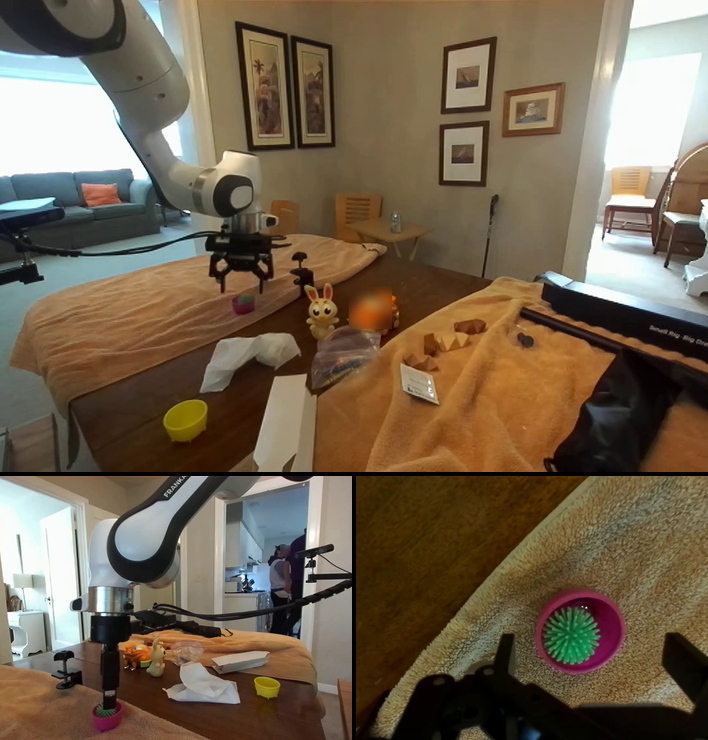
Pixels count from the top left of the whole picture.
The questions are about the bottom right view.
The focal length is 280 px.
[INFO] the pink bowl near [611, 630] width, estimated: 0.06 m.
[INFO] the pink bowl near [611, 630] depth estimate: 0.19 m.
